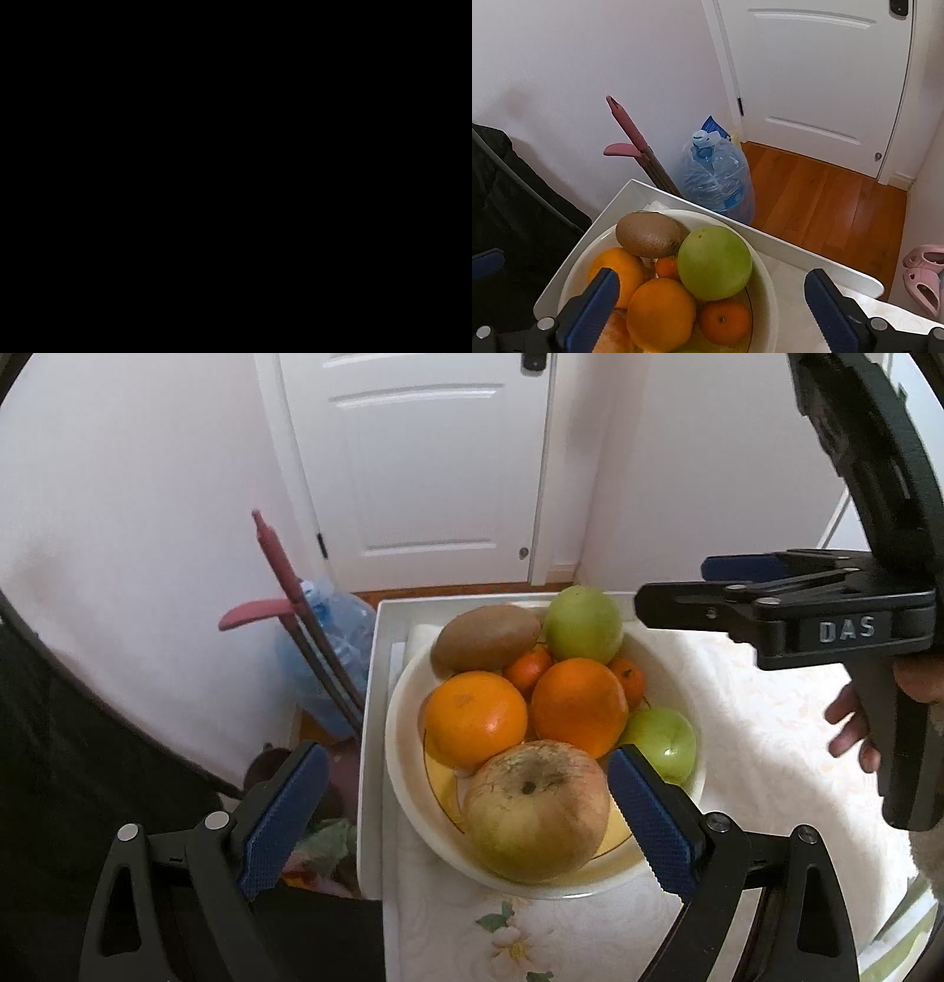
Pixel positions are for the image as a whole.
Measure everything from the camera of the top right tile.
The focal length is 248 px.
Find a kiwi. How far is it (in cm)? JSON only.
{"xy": [650, 233], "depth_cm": 18.7}
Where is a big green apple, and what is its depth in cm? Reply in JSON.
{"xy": [715, 262], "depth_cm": 15.8}
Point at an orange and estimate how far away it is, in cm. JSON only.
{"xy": [662, 315], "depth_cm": 15.1}
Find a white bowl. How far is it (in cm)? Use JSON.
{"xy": [765, 317], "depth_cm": 16.2}
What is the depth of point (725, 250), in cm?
16.1
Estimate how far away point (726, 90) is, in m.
1.138
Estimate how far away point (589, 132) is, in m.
0.648
